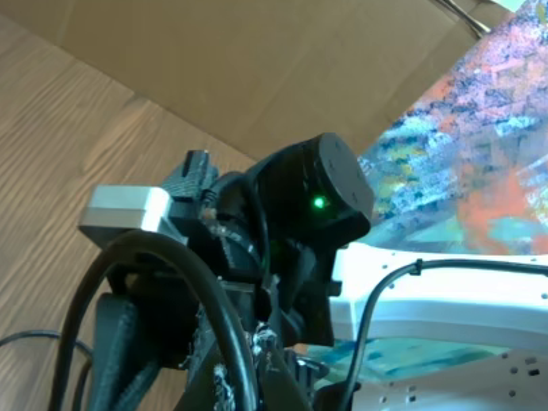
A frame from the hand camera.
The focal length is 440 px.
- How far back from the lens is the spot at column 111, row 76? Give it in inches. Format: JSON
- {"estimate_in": 32.3}
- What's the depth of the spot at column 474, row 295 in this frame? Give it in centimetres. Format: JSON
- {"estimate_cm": 30.1}
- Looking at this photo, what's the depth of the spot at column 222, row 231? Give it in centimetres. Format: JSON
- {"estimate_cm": 23.3}
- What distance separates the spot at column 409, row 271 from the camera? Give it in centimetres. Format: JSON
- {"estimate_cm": 32.0}
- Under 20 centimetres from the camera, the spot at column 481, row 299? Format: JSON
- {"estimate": false}
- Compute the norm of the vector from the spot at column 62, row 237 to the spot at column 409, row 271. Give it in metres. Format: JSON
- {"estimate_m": 0.448}
